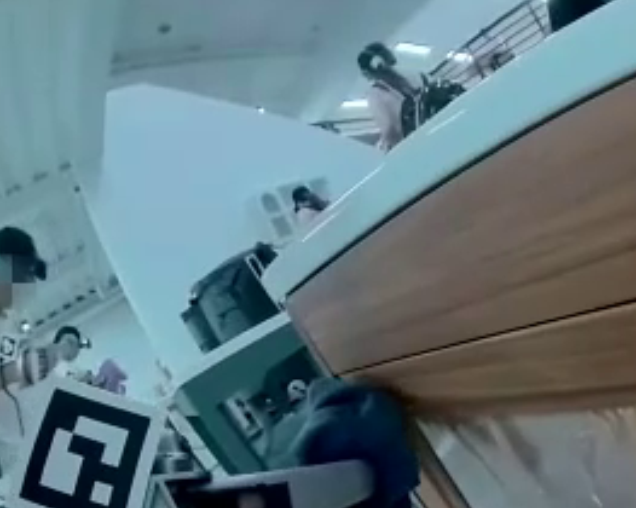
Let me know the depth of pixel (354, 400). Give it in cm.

Approximately 23.9cm.

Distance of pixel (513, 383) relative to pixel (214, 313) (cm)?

Just about 265.2cm.

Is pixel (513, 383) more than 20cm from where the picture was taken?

no

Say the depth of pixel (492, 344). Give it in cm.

Approximately 15.5cm.

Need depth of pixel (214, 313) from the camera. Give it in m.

Pixel (214, 313) sits about 2.661m away.

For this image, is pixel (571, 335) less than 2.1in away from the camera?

no

